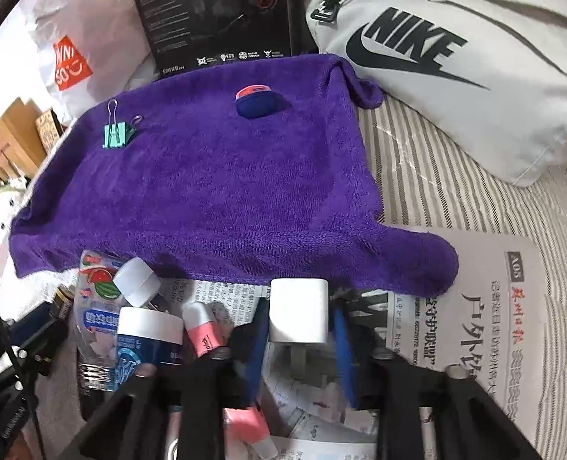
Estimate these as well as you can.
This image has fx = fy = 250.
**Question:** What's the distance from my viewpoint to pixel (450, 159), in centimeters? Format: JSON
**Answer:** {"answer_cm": 17.1}

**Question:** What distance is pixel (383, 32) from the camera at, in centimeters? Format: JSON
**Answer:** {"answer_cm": 16.2}

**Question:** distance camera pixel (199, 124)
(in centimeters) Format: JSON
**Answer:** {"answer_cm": 21.5}

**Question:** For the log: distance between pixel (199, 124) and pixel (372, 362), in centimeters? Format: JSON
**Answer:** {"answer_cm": 23.2}

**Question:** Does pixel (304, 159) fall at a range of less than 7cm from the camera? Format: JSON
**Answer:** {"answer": false}

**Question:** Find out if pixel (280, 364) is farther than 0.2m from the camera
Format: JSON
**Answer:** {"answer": false}

